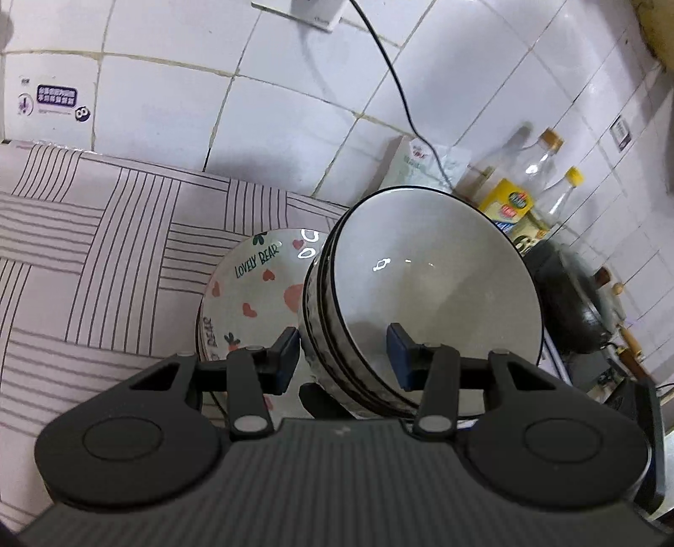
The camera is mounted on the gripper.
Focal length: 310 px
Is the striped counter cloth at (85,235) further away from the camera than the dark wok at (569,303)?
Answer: no
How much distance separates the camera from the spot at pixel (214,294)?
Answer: roughly 20.0 centimeters
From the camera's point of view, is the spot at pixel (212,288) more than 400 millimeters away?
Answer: no
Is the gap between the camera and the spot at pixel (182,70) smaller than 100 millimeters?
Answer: no
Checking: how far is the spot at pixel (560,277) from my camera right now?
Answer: roughly 53.2 centimeters
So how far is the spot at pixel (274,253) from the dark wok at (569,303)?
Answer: roughly 56.9 centimeters
